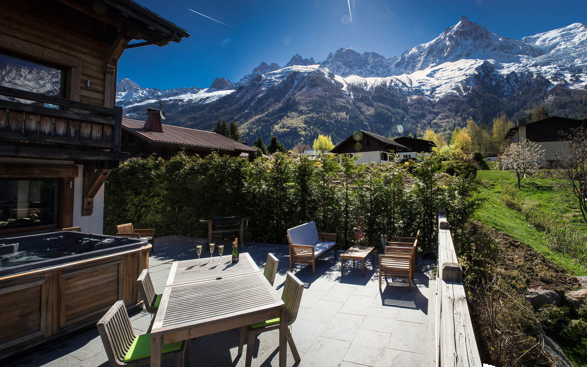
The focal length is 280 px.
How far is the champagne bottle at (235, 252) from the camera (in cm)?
402.3
